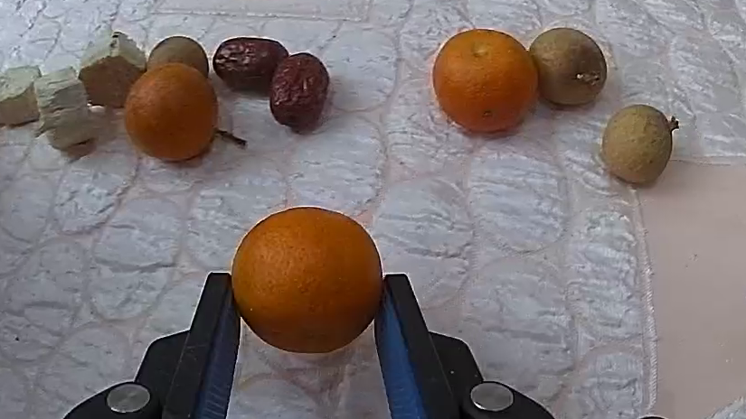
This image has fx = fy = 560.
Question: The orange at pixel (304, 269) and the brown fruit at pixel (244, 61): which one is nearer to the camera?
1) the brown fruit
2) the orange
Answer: 2

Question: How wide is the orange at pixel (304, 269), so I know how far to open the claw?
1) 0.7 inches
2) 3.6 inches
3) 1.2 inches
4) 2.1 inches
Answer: 3

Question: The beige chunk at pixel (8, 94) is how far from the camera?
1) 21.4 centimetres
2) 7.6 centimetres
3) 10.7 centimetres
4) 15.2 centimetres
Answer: 1

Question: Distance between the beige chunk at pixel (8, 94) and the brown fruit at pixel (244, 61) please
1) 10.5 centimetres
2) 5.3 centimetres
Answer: 1

